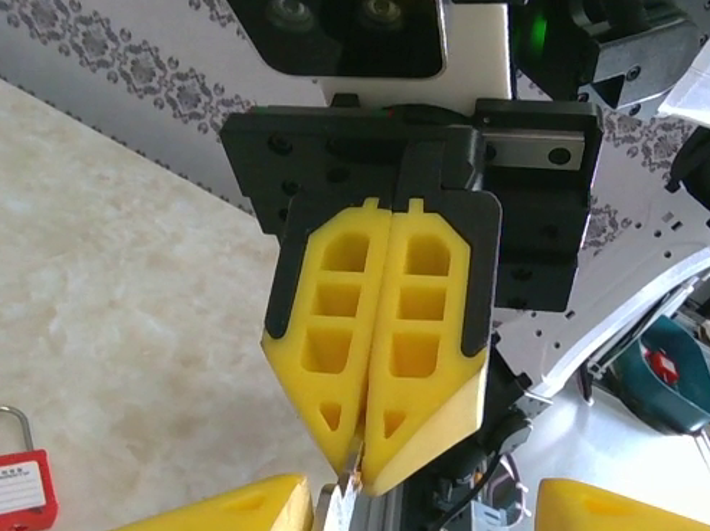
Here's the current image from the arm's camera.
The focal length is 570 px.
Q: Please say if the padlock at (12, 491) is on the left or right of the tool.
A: left
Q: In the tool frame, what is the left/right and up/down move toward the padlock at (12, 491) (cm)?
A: left 24.0, down 17.3
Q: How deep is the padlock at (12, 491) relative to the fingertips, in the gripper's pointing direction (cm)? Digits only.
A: 17.3
